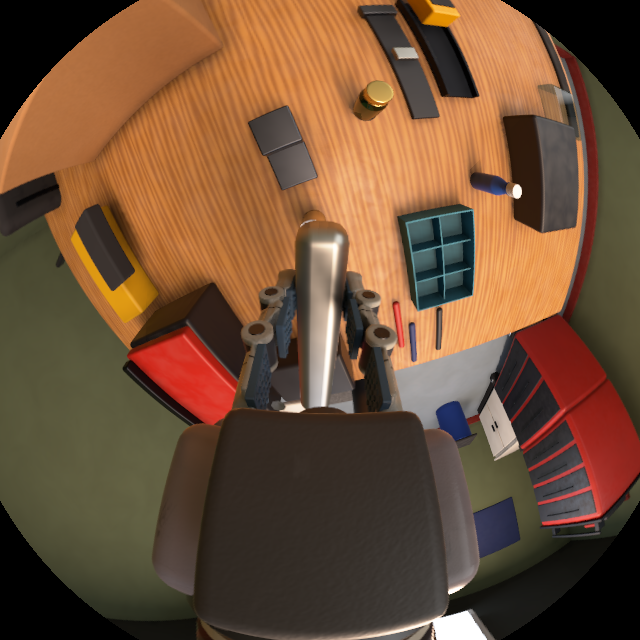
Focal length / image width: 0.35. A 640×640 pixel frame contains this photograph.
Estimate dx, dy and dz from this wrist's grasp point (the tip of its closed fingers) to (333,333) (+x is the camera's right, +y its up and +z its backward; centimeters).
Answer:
(0.9, -2.2, -0.6)

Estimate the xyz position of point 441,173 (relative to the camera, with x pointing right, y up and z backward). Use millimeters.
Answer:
(205, 247, -277)

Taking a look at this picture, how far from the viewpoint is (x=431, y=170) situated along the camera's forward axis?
276mm

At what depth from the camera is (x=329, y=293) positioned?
0.408ft

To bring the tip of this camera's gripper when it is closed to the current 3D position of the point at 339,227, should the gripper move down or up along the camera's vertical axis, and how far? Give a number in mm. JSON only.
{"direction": "up", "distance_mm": 35}

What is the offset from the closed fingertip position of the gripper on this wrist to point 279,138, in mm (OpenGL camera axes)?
(-54, 228, -82)

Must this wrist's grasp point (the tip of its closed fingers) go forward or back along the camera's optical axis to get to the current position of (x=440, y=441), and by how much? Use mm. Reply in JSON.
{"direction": "back", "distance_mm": 95}

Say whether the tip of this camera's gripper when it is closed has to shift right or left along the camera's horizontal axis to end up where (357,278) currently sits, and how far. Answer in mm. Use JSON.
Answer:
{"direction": "right", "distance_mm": 24}

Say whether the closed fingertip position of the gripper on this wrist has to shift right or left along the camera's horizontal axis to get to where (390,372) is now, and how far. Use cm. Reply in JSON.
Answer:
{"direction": "right", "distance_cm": 2.8}

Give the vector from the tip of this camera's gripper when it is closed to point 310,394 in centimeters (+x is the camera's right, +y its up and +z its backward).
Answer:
(-0.8, -8.0, -5.0)

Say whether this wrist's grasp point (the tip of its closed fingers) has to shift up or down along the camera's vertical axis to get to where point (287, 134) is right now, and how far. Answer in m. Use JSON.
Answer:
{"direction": "up", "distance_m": 0.232}

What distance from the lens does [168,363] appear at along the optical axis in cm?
34.3

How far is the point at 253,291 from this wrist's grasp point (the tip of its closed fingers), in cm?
32.2

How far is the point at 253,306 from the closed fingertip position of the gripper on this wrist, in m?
0.343

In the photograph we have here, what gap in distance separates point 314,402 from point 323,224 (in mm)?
156

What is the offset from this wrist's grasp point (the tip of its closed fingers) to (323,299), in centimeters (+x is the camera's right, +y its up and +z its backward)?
(0.2, -0.2, 1.3)

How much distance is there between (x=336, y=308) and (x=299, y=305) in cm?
2.2

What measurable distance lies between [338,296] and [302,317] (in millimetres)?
26

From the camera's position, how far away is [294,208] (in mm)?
330

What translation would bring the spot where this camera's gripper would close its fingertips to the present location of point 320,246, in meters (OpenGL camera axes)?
(0.001, 0.023, 0.032)
